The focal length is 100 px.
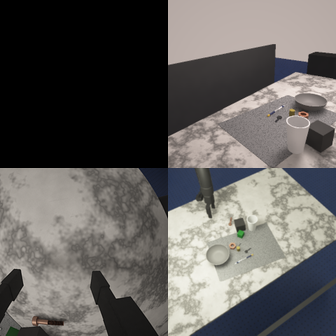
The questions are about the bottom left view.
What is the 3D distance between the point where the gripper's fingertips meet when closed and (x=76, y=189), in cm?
13.0

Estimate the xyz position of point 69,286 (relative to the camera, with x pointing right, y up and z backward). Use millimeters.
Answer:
(-24, -60, -173)

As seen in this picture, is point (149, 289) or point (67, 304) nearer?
point (67, 304)

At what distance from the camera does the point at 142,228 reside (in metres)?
0.166

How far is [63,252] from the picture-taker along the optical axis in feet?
0.519

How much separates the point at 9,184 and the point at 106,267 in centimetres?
22.0

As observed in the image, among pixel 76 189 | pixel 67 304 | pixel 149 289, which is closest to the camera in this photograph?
pixel 76 189

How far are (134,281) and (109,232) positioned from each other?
112 millimetres

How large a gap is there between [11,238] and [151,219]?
0.252 m

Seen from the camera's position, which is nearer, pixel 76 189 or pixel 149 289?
pixel 76 189

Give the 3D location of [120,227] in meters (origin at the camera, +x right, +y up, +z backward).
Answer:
(0.060, 0.039, -0.161)

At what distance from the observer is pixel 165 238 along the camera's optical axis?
0.179m

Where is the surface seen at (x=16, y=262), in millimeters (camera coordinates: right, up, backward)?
(-115, -18, -151)

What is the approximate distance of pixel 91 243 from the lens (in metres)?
0.160

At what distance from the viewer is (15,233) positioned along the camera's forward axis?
141mm

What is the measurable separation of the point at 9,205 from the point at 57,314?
0.227 m

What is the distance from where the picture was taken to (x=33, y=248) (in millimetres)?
151

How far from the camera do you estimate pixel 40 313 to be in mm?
181

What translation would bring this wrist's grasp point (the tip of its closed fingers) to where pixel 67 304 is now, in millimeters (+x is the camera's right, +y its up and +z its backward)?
(3, -70, -71)

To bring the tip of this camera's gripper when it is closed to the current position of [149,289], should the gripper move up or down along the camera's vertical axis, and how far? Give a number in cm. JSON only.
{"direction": "down", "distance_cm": 5.3}

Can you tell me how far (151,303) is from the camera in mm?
218

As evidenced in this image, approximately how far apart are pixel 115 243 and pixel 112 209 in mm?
53

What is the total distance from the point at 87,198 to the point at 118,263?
0.383 ft

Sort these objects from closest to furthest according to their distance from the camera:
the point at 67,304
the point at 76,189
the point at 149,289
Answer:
the point at 76,189 < the point at 67,304 < the point at 149,289

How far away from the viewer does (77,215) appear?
14.8 centimetres

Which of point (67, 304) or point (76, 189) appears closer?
point (76, 189)
